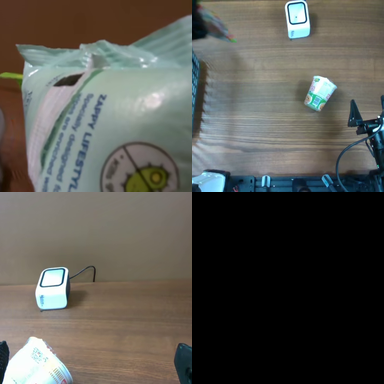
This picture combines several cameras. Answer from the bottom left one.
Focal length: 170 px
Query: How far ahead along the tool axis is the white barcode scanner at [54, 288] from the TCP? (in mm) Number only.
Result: 370
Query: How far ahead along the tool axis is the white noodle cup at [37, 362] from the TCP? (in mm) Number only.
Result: 95
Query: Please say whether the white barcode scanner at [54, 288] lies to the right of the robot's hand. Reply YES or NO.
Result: NO
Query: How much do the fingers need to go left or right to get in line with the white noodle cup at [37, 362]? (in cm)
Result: left: 7.3
